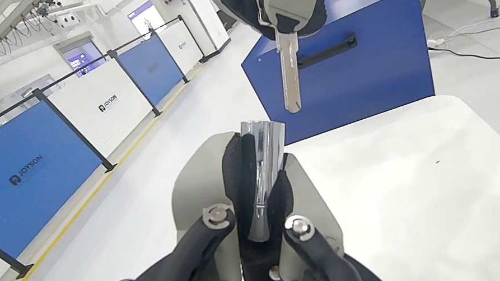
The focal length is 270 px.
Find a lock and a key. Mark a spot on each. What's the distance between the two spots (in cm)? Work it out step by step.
Lock: at (265, 141), depth ≈ 11.0 cm
Key: at (289, 75), depth ≈ 12.6 cm
Gap across the image ≈ 3.4 cm
Depth gap = 12.6 − 11.0 = 1.6 cm
Total distance = √(gap across the image² + depth gap²) = √(3.4² + 1.6²) = 3.8 cm
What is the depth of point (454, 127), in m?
0.467
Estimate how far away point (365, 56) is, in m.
0.600
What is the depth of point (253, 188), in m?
0.108
